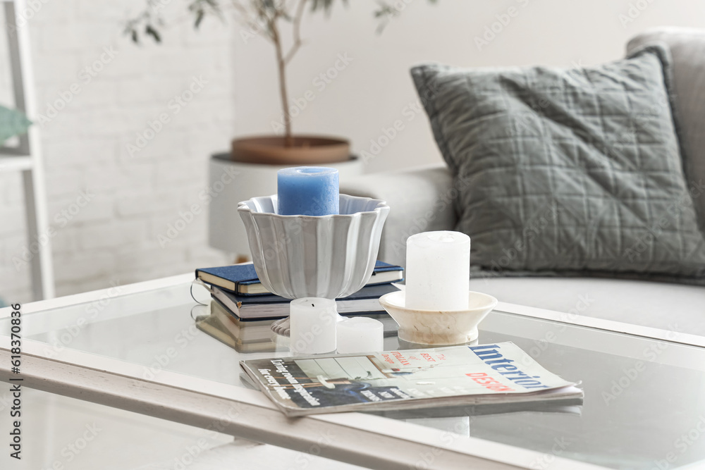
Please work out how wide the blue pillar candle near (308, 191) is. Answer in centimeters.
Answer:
roughly 5.7 centimetres
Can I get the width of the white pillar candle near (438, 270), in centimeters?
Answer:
roughly 6.0 centimetres
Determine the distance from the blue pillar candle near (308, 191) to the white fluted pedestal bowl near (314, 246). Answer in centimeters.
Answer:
roughly 5.1 centimetres
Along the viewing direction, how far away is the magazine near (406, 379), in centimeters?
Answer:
roughly 107.7 centimetres
